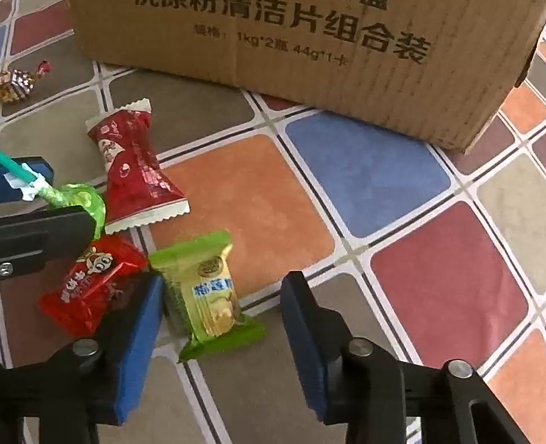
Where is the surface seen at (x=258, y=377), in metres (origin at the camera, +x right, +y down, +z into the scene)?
(-0.004, 0.056, 0.117)

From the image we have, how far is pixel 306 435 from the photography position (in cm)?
10.9

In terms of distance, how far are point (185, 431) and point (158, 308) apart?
0.153ft

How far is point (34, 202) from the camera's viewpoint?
13.8 centimetres

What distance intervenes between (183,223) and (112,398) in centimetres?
8.8

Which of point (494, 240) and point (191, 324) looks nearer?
point (191, 324)

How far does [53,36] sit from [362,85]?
227 mm

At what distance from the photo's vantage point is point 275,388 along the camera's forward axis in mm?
116

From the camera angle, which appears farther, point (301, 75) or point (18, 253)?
point (301, 75)

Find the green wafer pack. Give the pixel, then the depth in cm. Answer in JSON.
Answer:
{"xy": [211, 295], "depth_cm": 11.4}

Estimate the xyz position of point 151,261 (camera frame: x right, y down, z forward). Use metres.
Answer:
(-0.043, 0.015, 0.120)

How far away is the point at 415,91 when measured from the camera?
5.53 inches

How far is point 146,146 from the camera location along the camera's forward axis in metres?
0.138

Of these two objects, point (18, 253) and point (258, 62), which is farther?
point (258, 62)

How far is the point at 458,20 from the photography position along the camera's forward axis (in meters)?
0.102

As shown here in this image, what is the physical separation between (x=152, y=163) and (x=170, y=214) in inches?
0.86

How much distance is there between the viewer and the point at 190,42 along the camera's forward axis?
0.151 metres

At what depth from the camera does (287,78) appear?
15.7 cm

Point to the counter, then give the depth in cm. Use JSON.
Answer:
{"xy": [444, 250], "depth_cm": 14.5}
